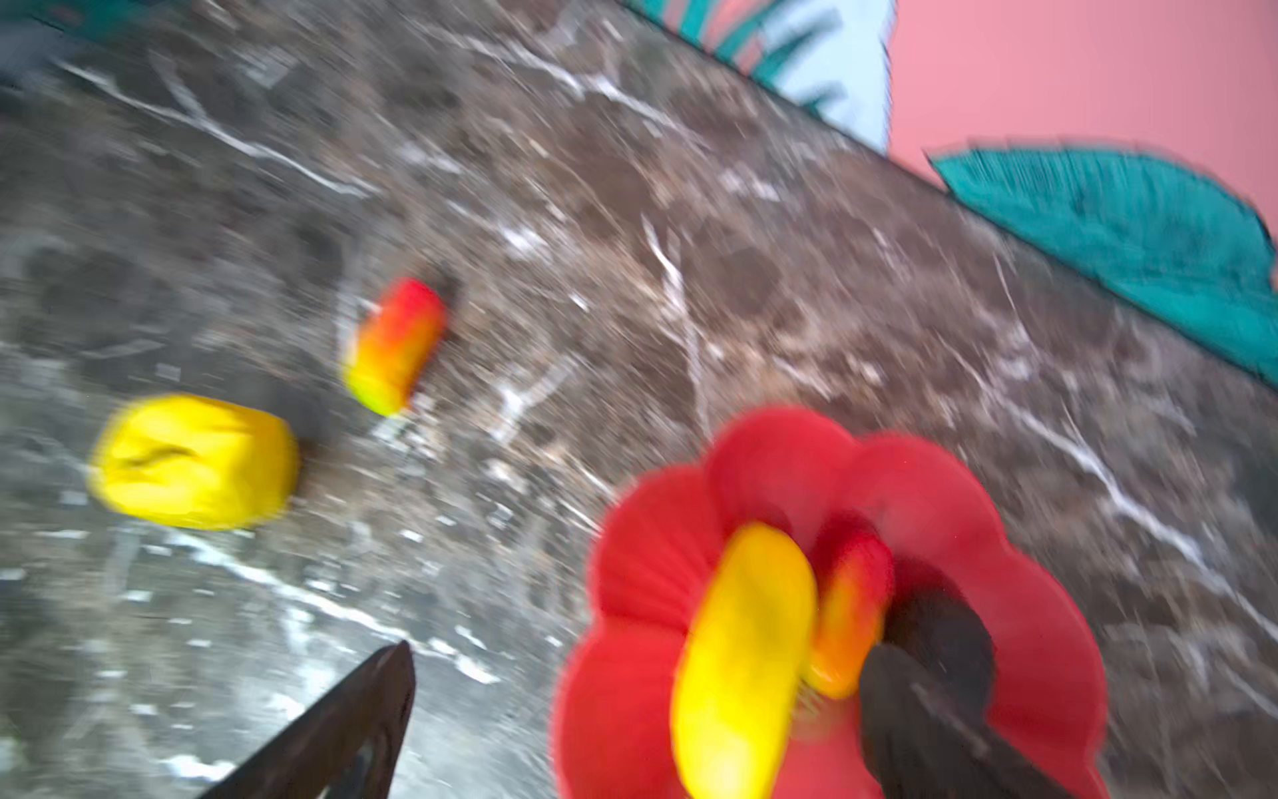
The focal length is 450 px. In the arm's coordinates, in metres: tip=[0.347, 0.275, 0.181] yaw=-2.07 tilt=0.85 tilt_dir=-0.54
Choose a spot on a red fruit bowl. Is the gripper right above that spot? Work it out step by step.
Red fruit bowl: pixel (787, 473)
Where the gripper would land: (619, 631)
Gap right in the picture ≈ 0.096 m
Gap up in the picture ≈ 0.076 m
Picture right, in the arm's axes = (cos(yaw), sin(yaw)) = (cos(-2.07), sin(-2.07)) = (-0.479, -0.878)
Picture up, in the arm's axes = (-sin(yaw), cos(yaw)) = (0.878, -0.479)
Move = gap right × picture right + gap up × picture up = 0.096 × (-0.479, -0.878) + 0.076 × (0.878, -0.479) = (0.021, -0.121) m
Goal = tip + move = (0.347, 0.275) + (0.021, -0.121) = (0.368, 0.154) m
Distance to move = √(0.021² + (-0.121)²) = 0.123 m
Lined up (within 0.02 m)? 0.123 ≥ 0.02, so no
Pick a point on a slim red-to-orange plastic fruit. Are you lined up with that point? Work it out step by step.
Slim red-to-orange plastic fruit: pixel (388, 356)
Where the gripper would land: (619, 631)
Gap right in the picture ≈ -0.135 m
Gap up in the picture ≈ 0.139 m
Picture right, in the arm's axes = (cos(yaw), sin(yaw)) = (cos(-2.07), sin(-2.07)) = (-0.479, -0.878)
Picture up, in the arm's axes = (-sin(yaw), cos(yaw)) = (0.878, -0.479)
Move = gap right × picture right + gap up × picture up = -0.135 × (-0.479, -0.878) + 0.139 × (0.878, -0.479) = (0.187, 0.052) m
Goal = tip + move = (0.347, 0.275) + (0.187, 0.052) = (0.534, 0.327) m
Distance to move = √(0.187² + 0.052²) = 0.194 m
Lined up (within 0.02 m)? 0.194 ≥ 0.02, so no
